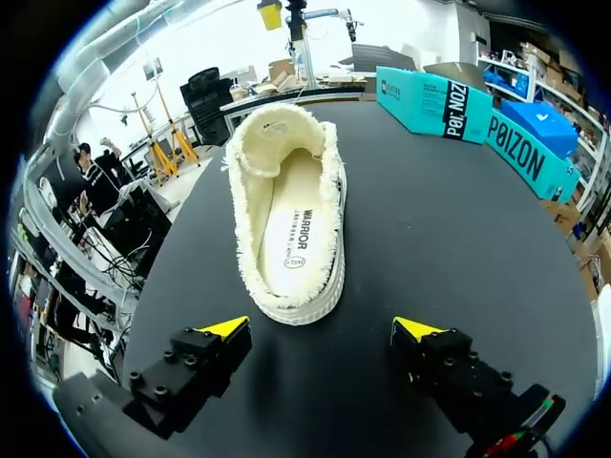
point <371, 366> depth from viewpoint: 122 mm.
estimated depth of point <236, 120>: 1196 mm.
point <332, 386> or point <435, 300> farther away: Point <435, 300>.
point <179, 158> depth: 2517 mm.
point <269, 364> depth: 130 mm.
